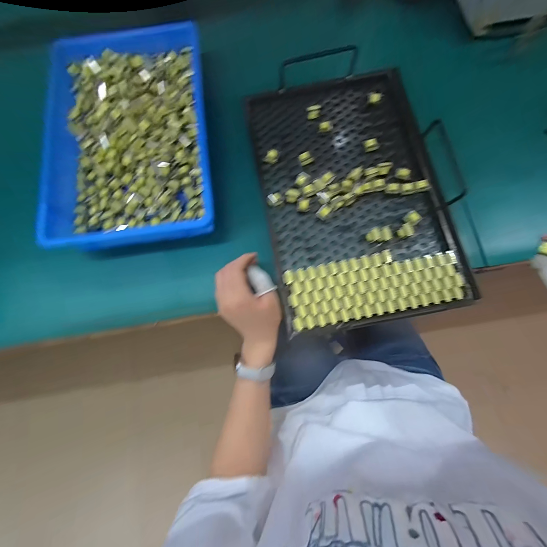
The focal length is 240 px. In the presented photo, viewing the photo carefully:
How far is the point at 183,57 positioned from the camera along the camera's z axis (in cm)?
41.4

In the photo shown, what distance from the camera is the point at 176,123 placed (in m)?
0.40

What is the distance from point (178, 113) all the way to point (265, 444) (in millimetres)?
529

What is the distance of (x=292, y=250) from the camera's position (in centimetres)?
37.9

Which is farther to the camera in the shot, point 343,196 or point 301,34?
point 301,34

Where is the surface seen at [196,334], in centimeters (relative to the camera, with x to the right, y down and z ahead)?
(-30.7, 24.4, 96.0)

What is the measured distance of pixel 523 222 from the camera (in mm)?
432

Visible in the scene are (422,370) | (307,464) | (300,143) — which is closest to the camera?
(307,464)

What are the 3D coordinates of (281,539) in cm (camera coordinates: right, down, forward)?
(0.7, 25.5, 23.1)

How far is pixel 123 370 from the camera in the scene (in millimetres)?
804

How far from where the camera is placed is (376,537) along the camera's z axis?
0.21m

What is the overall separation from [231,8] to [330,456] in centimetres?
76.1

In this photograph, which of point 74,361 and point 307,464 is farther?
point 74,361

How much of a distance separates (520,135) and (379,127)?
253 mm

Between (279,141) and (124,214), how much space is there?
285 millimetres

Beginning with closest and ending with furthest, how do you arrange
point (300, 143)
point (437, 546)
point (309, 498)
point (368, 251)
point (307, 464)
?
point (437, 546)
point (309, 498)
point (307, 464)
point (368, 251)
point (300, 143)

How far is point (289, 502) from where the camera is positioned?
0.26m

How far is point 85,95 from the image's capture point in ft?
1.33

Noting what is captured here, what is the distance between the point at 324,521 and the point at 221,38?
758 mm

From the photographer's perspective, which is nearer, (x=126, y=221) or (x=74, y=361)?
(x=126, y=221)

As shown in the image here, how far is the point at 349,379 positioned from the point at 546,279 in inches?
11.67

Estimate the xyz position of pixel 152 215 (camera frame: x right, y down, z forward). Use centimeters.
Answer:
(-19.0, -9.0, 37.7)

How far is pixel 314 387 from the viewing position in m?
0.43
